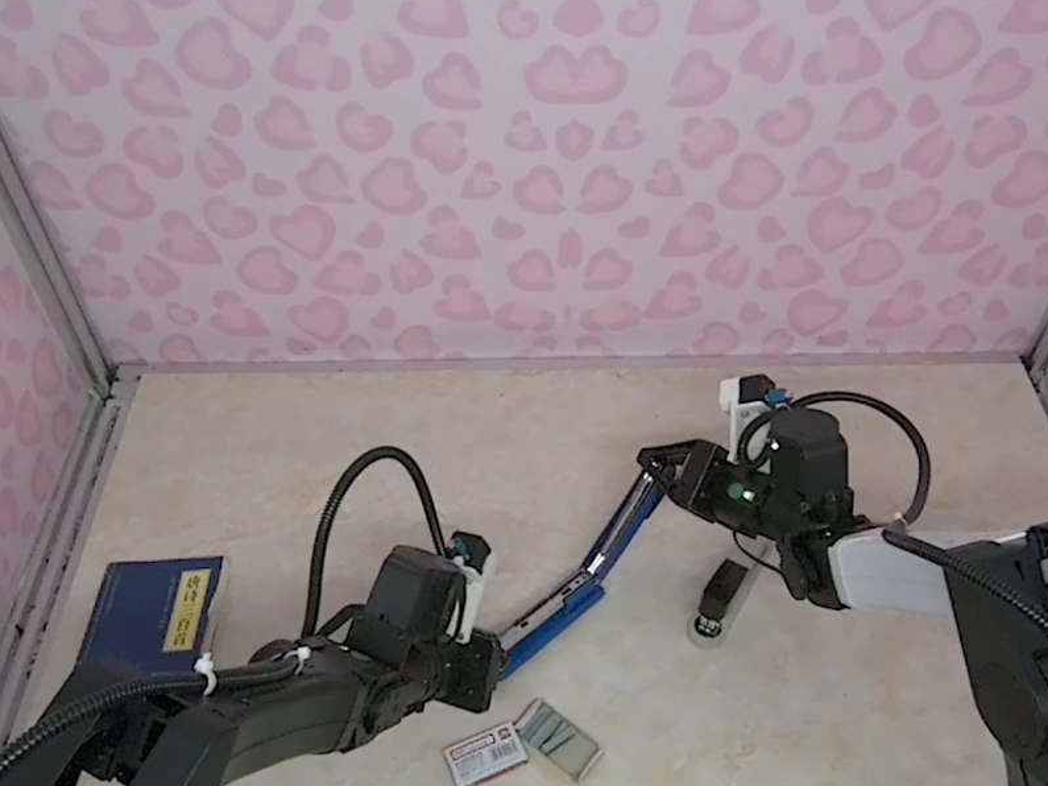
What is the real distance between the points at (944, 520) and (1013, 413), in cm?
21.3
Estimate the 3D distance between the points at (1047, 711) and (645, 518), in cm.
48.4
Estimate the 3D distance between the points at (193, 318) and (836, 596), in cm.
82.0
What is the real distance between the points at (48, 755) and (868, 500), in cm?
87.9
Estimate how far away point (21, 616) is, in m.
1.054
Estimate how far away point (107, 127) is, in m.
1.006
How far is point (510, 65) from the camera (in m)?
0.973
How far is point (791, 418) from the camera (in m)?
0.847
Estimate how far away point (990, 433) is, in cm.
118.7
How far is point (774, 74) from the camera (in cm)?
98.3
